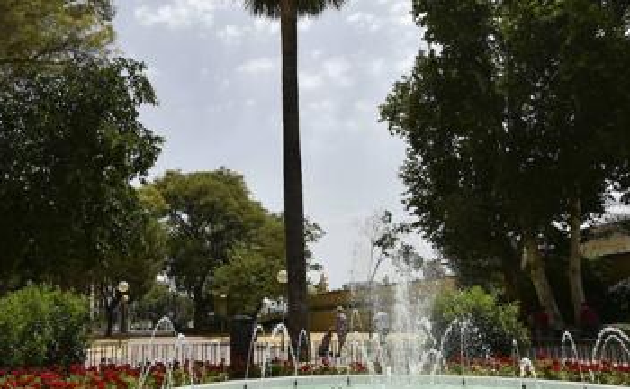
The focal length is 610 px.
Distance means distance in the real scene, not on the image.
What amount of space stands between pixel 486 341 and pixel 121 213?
12.5m

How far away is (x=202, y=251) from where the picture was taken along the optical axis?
5184 centimetres

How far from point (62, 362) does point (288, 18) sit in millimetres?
10261

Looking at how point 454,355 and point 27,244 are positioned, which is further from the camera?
point 27,244

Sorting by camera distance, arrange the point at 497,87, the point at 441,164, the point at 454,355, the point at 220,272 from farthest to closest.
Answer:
the point at 220,272 > the point at 441,164 > the point at 497,87 > the point at 454,355

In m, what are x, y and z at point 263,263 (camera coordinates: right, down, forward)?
(-3.75, 5.01, 44.05)

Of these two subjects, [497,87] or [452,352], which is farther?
[497,87]

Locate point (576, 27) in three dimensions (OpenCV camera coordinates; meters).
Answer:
(8.65, -5.52, 20.78)

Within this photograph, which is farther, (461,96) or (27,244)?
(461,96)

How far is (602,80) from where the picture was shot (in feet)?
71.1

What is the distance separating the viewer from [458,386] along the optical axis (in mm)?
10842

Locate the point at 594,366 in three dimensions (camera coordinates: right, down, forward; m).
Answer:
(5.02, 3.09, 11.25)

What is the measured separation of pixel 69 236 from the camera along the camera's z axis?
19228mm

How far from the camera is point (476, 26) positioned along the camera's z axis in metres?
24.2

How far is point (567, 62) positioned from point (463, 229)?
7446mm

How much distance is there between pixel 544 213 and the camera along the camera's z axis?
24.0 m

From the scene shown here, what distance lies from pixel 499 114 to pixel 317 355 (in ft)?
41.9

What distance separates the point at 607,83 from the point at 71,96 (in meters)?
18.2

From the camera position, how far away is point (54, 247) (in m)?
19.5

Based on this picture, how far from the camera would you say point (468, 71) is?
2510 centimetres

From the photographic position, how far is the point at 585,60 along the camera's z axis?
20.8 m

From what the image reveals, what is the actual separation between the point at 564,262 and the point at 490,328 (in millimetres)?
16508

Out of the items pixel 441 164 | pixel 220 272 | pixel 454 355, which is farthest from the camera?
pixel 220 272
